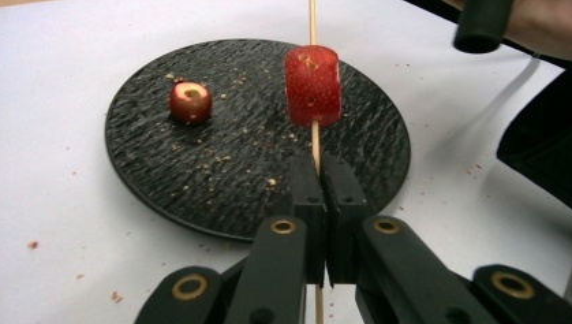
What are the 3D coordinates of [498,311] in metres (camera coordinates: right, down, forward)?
(0.038, 0.027, 0.052)

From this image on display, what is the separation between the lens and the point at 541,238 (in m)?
0.197

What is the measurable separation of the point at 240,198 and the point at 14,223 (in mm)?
121

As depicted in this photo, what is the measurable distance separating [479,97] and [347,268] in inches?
12.41

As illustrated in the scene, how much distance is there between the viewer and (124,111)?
195 millimetres

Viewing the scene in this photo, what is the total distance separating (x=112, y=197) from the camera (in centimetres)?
17.5

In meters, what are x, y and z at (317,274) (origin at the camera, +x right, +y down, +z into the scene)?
(0.009, 0.030, 0.080)

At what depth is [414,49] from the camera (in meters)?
0.369

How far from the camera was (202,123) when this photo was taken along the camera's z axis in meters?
0.213

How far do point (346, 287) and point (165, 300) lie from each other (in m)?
0.123

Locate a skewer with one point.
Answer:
(311, 19)

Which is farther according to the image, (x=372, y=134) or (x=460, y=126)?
(x=460, y=126)

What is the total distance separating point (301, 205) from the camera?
0.078 m

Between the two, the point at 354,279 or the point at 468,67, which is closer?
the point at 354,279

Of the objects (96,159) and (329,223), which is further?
(96,159)

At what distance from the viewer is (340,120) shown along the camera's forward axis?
235 millimetres

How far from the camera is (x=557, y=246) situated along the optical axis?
0.194 metres

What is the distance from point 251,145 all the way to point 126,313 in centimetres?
11.9
